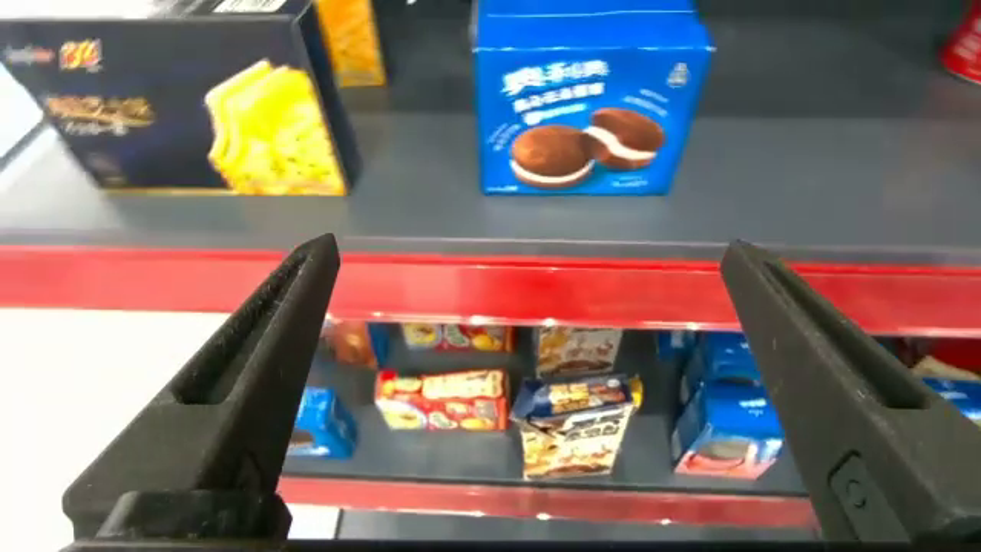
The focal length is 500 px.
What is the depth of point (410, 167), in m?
0.311
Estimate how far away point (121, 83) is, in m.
0.244
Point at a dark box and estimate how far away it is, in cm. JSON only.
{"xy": [181, 89], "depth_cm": 24.5}
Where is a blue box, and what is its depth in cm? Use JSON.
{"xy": [590, 66], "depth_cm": 23.4}
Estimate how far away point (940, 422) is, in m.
0.073
